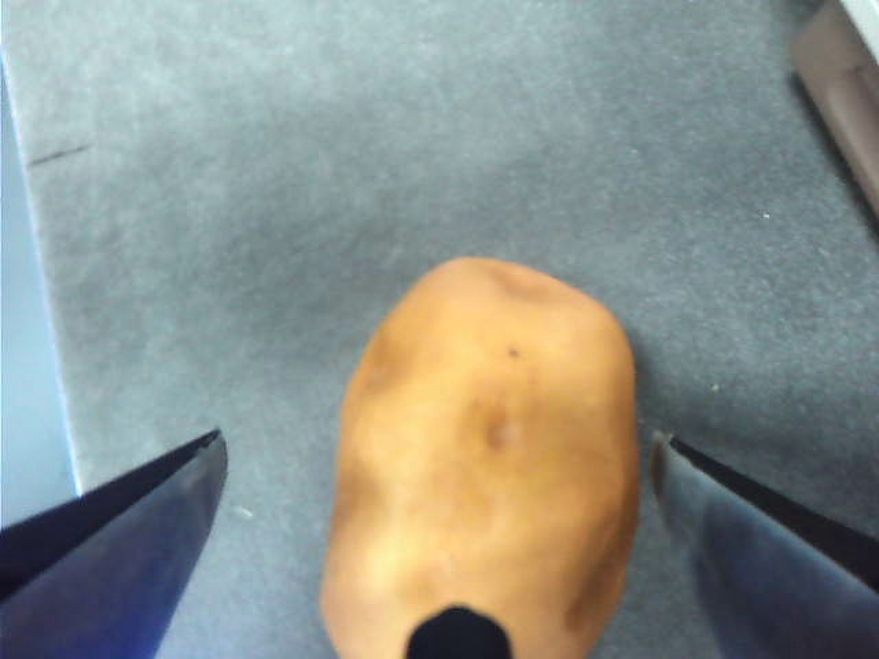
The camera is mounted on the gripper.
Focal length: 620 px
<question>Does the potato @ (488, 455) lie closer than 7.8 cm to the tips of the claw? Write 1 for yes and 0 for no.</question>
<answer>1</answer>
